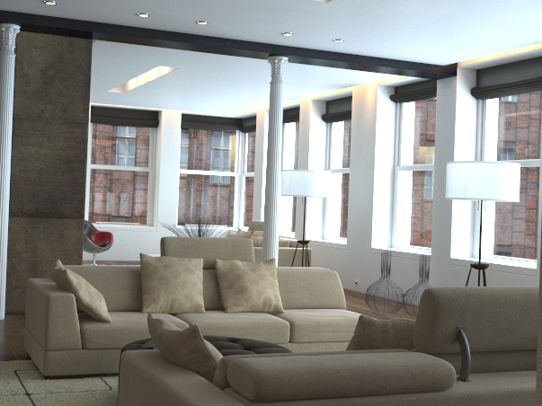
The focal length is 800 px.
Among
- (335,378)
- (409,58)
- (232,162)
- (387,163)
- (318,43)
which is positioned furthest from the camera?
(232,162)

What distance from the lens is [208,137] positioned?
54.1 feet

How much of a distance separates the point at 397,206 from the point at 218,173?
5.91m

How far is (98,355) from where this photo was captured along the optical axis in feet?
17.6

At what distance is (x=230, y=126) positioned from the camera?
1651cm

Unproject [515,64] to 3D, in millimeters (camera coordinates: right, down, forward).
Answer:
(2814, -1602, 9271)

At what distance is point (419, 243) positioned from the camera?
1094cm

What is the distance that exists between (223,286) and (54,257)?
2.71 metres

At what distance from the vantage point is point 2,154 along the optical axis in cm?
768

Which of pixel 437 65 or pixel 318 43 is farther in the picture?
pixel 437 65

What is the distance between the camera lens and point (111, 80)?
39.0 feet

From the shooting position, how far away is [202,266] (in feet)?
20.6

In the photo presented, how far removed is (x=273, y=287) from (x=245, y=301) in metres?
0.30

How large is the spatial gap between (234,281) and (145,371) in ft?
10.5

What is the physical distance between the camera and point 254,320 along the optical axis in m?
5.89

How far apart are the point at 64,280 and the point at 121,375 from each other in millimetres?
2087

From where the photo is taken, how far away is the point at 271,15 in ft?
24.3

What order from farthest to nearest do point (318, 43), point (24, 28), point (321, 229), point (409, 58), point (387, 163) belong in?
1. point (321, 229)
2. point (387, 163)
3. point (409, 58)
4. point (318, 43)
5. point (24, 28)

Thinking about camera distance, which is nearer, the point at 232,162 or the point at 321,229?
the point at 321,229

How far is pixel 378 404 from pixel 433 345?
0.45m

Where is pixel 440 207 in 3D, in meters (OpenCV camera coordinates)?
(2.10, 0.05, 9.98)

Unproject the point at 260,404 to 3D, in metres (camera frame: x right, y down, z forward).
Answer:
(-0.04, 0.66, 2.63)
